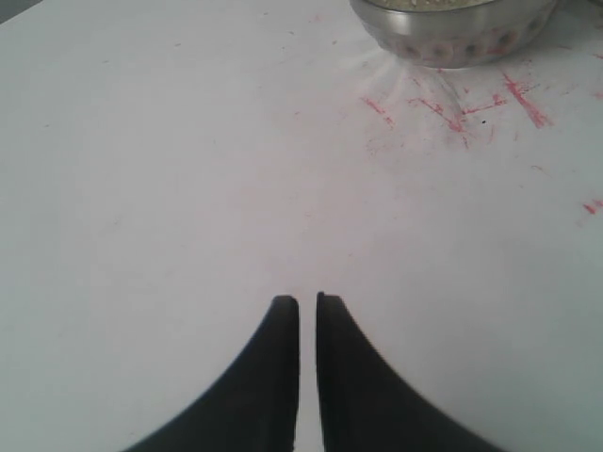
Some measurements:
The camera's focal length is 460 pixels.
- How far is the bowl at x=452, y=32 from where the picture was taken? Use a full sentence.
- From the viewpoint of this photo, the bowl at x=452, y=32 is 12.1 in away.
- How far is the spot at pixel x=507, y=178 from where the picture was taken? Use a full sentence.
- From the viewpoint of this photo, the spot at pixel x=507, y=178 is 12.3 in away.
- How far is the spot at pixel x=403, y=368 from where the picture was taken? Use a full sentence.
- From the viewpoint of this photo, the spot at pixel x=403, y=368 is 10.1 in away.
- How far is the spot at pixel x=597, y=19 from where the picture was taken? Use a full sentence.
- From the viewpoint of this photo, the spot at pixel x=597, y=19 is 14.3 in away.
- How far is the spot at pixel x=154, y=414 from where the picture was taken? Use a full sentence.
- From the viewpoint of this photo, the spot at pixel x=154, y=414 is 11.2 in away.
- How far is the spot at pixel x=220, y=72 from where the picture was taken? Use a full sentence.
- From the viewpoint of this photo, the spot at pixel x=220, y=72 is 18.1 in away.
